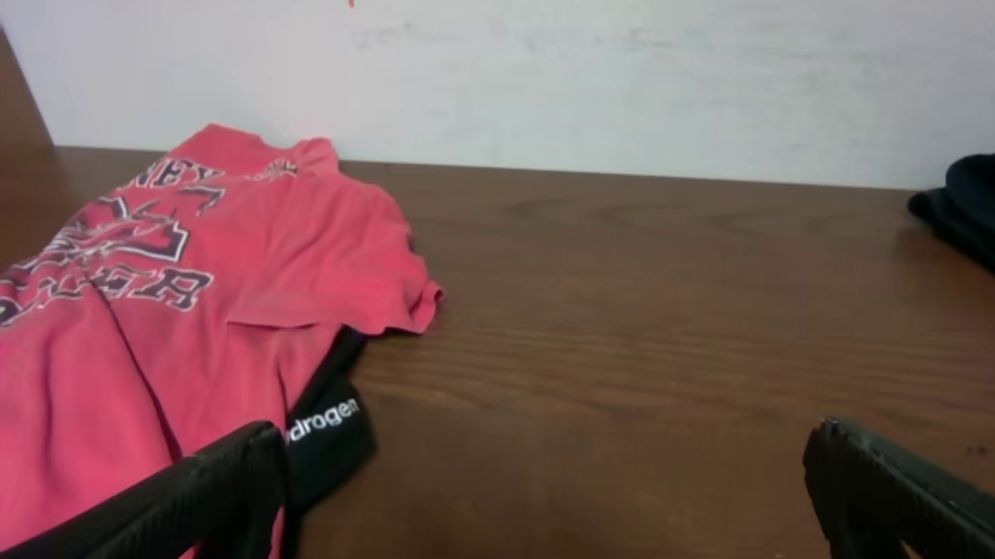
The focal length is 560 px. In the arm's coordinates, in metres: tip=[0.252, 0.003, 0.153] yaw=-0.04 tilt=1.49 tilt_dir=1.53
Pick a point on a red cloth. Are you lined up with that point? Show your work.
Red cloth: pixel (183, 300)
Where the gripper would land if lowered vertically: below the picture
Gap right in the picture ≈ -0.217 m
Gap up in the picture ≈ 0.209 m
Picture right, in the arm's axes = (cos(yaw), sin(yaw)) = (cos(-0.04), sin(-0.04)) = (0.999, -0.040)
Picture up, in the arm's axes = (-sin(yaw), cos(yaw)) = (0.040, 0.999)
Move = gap right × picture right + gap up × picture up = -0.217 × (0.999, -0.040) + 0.209 × (0.040, 0.999) = (-0.208, 0.217) m
Goal = tip + move = (0.252, 0.003) + (-0.208, 0.217) = (0.044, 0.220) m
Length of the move = √((-0.208)² + 0.217²) = 0.301 m
Lined up (within 0.02 m)? 0.301 ≥ 0.02, so no
